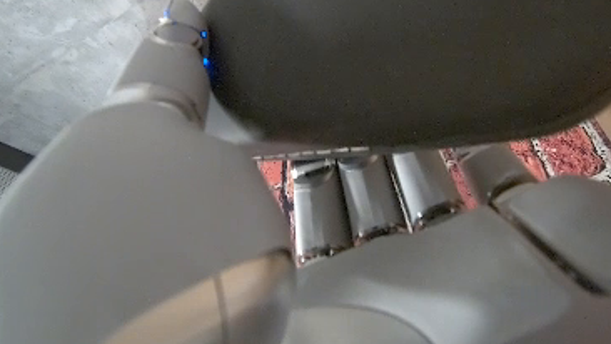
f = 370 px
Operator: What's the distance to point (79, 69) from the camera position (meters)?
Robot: Roughly 1.124 m
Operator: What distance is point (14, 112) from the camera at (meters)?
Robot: Roughly 1.244 m
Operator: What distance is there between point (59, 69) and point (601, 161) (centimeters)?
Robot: Roughly 131.2 cm
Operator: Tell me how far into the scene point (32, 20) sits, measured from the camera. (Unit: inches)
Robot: Roughly 38.9 in
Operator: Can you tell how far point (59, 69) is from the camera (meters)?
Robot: Roughly 1.118 m
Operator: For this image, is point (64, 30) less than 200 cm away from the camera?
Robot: Yes
